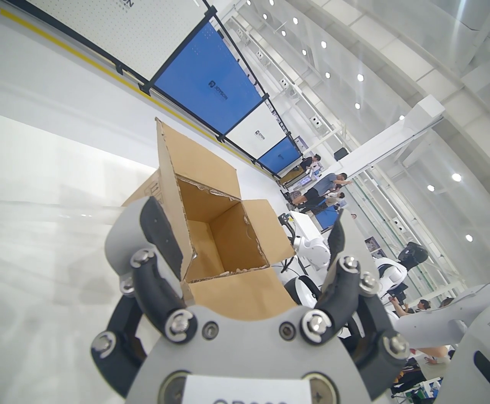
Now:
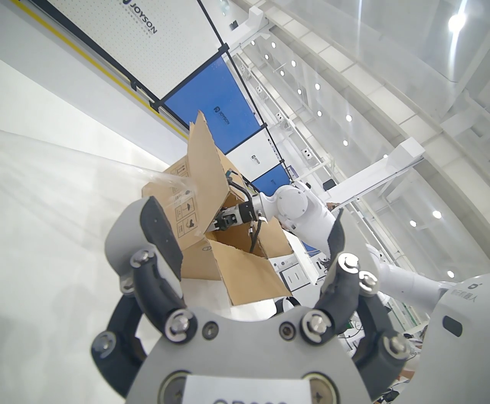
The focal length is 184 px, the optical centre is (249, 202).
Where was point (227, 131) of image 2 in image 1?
[227, 107]
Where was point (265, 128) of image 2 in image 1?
[267, 99]
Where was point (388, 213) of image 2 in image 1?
[404, 179]
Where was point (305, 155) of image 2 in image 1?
[314, 124]
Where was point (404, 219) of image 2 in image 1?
[422, 184]
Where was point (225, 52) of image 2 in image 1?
[212, 16]
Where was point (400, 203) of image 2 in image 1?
[417, 167]
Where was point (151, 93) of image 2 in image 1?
[138, 74]
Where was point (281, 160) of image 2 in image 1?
[288, 133]
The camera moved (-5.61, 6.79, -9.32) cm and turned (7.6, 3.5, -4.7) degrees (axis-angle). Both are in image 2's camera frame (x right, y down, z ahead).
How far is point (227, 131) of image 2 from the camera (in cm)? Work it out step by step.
Same point in image 1: (227, 107)
Lens distortion: small
With the camera's turn undone = (227, 107) rotated by (-7.6, -3.5, 4.7) degrees = (224, 134)
Disparity in x = 224 − 227 = -3 px, too small to triangulate
Depth ≈ 312.8 cm
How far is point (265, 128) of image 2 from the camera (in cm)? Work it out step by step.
Same point in image 1: (267, 99)
Lens distortion: small
With the camera's turn undone = (267, 99) rotated by (-7.6, -3.5, 4.7) degrees = (262, 131)
Disparity in x = 262 − 265 = -3 px, too small to triangulate
Depth ≈ 339.3 cm
